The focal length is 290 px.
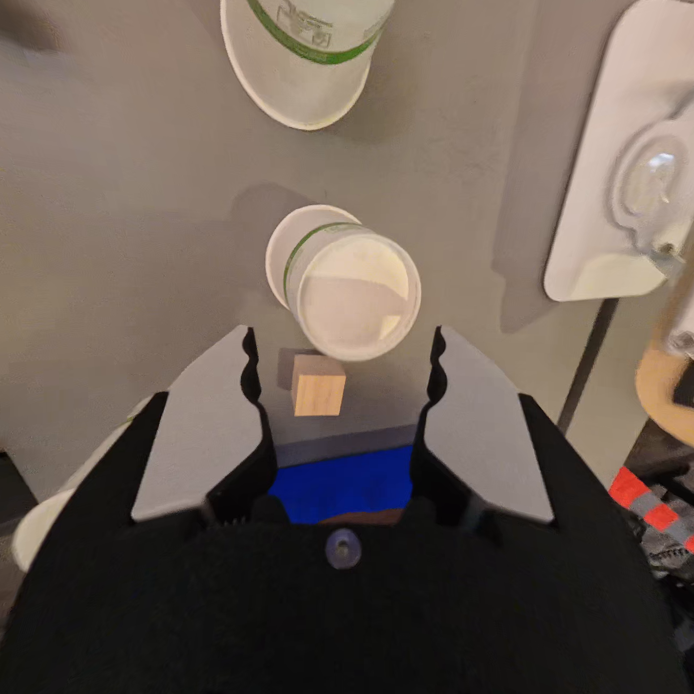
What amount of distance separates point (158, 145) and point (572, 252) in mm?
356

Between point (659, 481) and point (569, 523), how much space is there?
307.3 cm

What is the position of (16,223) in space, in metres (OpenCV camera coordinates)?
(-0.204, -0.076, 0.179)

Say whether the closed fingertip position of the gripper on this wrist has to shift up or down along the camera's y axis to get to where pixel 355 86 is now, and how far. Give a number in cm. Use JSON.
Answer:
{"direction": "up", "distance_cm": 15.0}

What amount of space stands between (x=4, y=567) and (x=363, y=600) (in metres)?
1.646

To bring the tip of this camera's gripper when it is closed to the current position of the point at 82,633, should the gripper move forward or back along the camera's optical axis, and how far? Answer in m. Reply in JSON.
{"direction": "back", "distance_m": 0.101}

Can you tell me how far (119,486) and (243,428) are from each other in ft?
0.088

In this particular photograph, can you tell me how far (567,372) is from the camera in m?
0.360

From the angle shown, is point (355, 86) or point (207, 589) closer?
point (207, 589)

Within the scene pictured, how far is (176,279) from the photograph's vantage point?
214 mm

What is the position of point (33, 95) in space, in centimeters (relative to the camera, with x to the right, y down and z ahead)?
(-17.3, -13.8, 16.0)

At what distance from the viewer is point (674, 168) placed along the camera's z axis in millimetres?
267

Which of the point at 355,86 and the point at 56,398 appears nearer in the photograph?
the point at 355,86

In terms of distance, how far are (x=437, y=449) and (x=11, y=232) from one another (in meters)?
0.273

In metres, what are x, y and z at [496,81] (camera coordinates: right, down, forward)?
(0.110, -0.195, 0.213)

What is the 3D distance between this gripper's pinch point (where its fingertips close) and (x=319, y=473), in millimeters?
214

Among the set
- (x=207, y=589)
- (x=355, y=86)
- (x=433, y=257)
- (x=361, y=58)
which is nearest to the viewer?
(x=207, y=589)

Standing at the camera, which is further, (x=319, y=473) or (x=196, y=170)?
(x=319, y=473)

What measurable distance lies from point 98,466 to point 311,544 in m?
0.053

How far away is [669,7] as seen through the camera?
0.218 m

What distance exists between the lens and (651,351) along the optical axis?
20.3cm

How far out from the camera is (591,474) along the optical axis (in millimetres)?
66

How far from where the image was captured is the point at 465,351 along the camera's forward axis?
0.106 meters

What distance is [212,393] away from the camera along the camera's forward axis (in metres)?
0.086

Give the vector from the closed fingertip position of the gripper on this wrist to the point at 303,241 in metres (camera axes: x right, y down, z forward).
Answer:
(-0.023, -0.047, 0.013)

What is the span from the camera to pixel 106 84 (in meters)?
0.166

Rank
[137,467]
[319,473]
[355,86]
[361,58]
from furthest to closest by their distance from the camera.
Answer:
[319,473] → [355,86] → [361,58] → [137,467]
